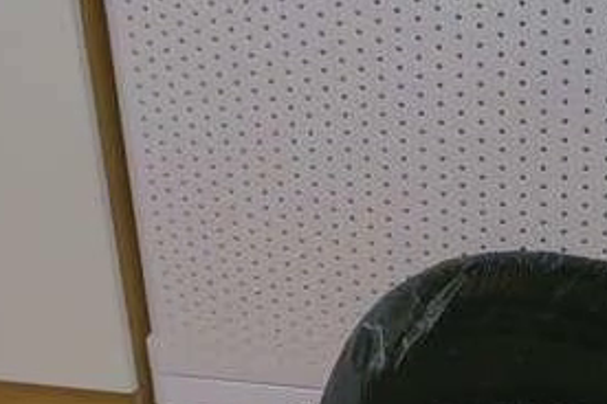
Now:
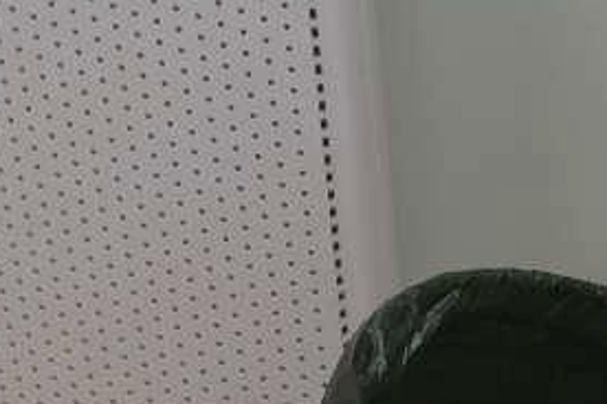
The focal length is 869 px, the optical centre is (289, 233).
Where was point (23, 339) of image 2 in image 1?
[360, 180]
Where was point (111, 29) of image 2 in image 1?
out of view
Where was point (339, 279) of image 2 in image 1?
out of view
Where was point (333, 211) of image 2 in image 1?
out of view
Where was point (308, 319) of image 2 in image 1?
out of view
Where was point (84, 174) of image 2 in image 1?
[445, 20]
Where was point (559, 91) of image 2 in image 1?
out of view
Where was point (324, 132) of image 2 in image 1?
out of view
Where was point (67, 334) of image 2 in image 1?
[405, 178]
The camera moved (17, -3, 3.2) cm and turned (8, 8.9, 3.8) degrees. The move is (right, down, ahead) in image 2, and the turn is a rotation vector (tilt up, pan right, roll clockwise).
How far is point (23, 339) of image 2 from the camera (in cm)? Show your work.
In image 1: (360, 180)
Lens distortion: small
Without the rotation = (360, 180) rotated by (-8, -8.9, -3.8) degrees = (225, 302)
Disparity in x = 225 - 23 = 202 px
Pixels from centre = 225 - 289 = -64 px
Depth = (focal length * move right - pixels from centre * move ahead) / disparity = (869 * 17 - (-64) * 3.2) / 202 = (14773 - (-204.8)) / 202 = 14977.8 / 202 = 74.1 cm
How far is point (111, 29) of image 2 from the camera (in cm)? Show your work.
In image 1: out of view, so can't triangulate
Depth by eye ≈ 66.5 cm
